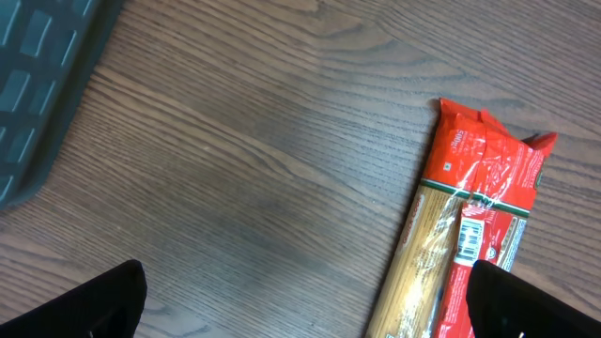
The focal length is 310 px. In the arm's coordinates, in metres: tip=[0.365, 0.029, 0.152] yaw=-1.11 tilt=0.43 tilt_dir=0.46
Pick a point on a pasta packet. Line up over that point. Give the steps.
Pasta packet: pixel (483, 165)
Spot straight below the gripper: (301, 206)
Gap right in the image: about 0.129 m
Gap up in the image: about 0.035 m
Image right, in the arm's axes = (cos(yaw), sin(yaw)) = (cos(-1.11), sin(-1.11)) = (0.445, -0.896)
Image up, in the arm's axes = (-sin(yaw), cos(yaw)) = (0.896, 0.445)
Move = gap right * image right + gap up * image up = 0.129 * (0.445, -0.896) + 0.035 * (0.896, 0.445) = (0.089, -0.100) m
Target = tip + move = (0.365, 0.029) + (0.089, -0.100) = (0.454, -0.071) m
Distance to move = sqrt(0.089^2 + (-0.100)^2) = 0.134 m
Lined up before the move (within 0.02 m)? 0.134 >= 0.02, so no
